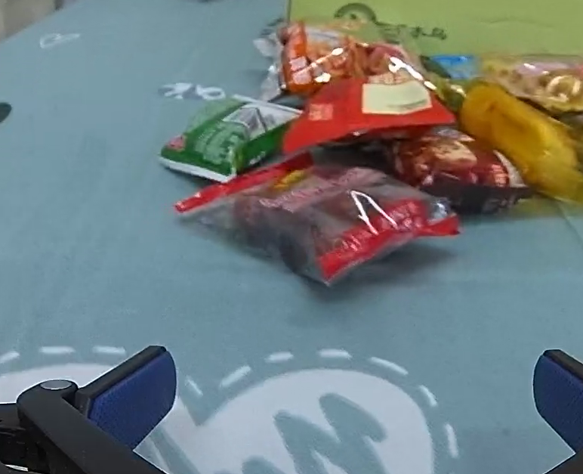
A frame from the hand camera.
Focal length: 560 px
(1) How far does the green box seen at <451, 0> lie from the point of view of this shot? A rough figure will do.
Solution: 40 centimetres
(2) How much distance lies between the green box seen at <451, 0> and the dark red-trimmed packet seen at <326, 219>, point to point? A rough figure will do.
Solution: 29 centimetres
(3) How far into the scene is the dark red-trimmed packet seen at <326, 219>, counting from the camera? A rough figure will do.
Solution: 21 centimetres
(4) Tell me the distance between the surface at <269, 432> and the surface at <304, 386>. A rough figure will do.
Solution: 2 centimetres
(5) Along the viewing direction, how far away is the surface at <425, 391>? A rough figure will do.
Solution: 18 centimetres
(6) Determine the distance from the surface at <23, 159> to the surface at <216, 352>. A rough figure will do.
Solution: 20 centimetres
